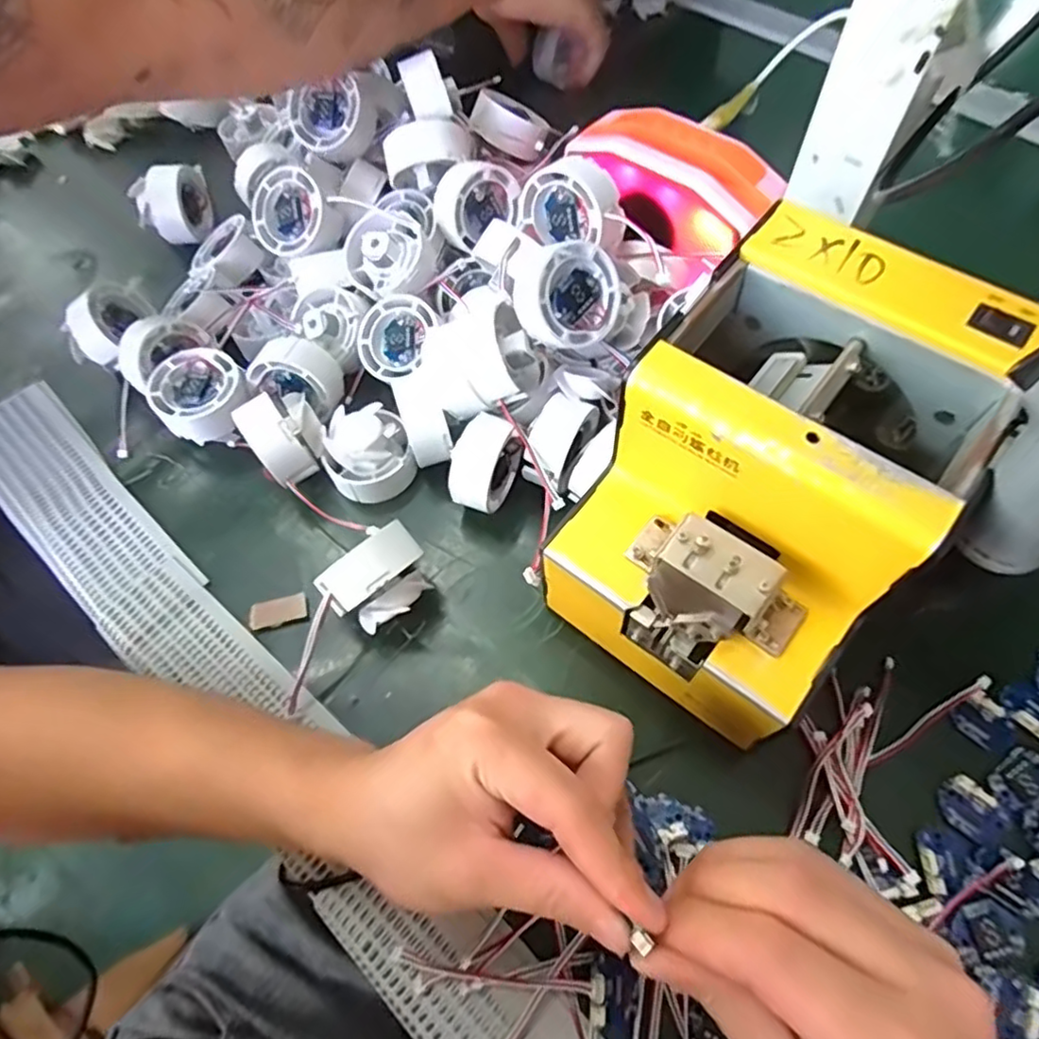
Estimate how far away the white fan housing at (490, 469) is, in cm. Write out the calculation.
Edge pixels: (503, 418), (466, 508)
Physical size: about 5.6 cm
Size in the image = sqrt((503 - 466)^2 + (508 - 418)^2) = 97 px
Focal length: about 650 px
Distance = focal length * physical size / size in the image = 650 * 5.6 / 97 = 37.5 cm
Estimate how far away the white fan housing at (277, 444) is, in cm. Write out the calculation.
Edge pixels: (257, 394), (310, 477)
Physical size: about 5.8 cm
Size in the image = sqrt((310 - 257)^2 + (477 - 394)^2) = 98 px
Distance = focal length * physical size / size in the image = 650 * 5.8 / 98 = 38.5 cm
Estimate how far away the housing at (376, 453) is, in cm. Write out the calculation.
Edge pixels: (374, 402), (373, 504)
Physical size: about 6.1 cm
Size in the image = sqrt((374 - 373)^2 + (504 - 402)^2) = 102 px
Distance = focal length * physical size / size in the image = 650 * 6.1 / 102 = 38.9 cm
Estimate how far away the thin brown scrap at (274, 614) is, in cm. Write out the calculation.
Edge pixels: (248, 620), (307, 606)
Physical size: about 3.4 cm
Size in the image = sqrt((307 - 248)^2 + (620 - 606)^2) = 61 px
Distance = focal length * physical size / size in the image = 650 * 3.4 / 61 = 36.2 cm
